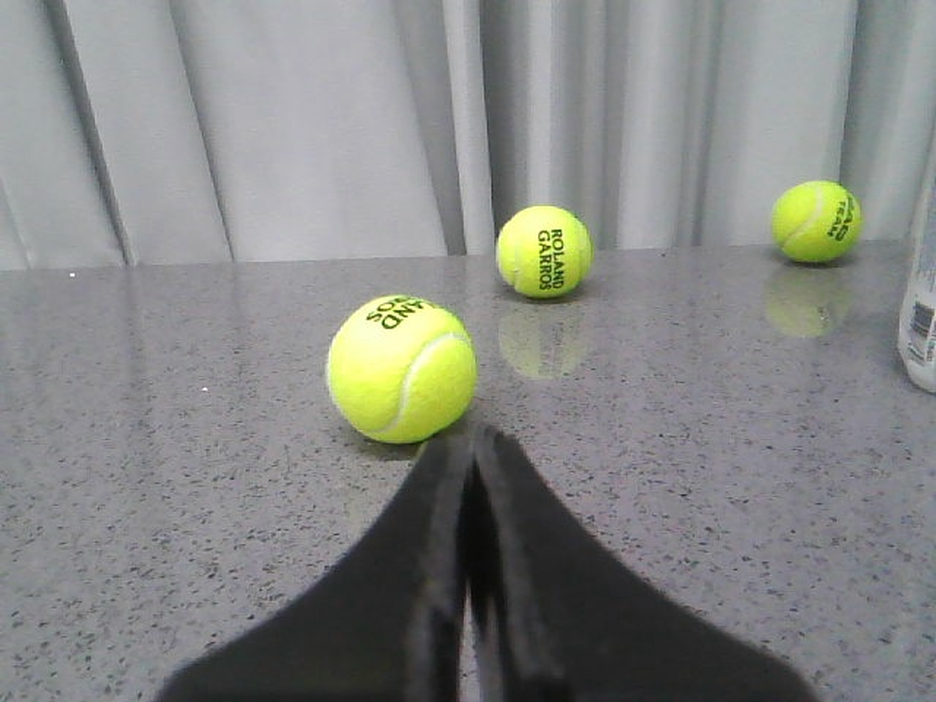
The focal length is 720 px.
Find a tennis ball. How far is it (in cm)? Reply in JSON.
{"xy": [401, 369], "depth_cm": 29.9}
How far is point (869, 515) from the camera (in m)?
0.27
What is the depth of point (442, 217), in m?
0.66
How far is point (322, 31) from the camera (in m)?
0.60
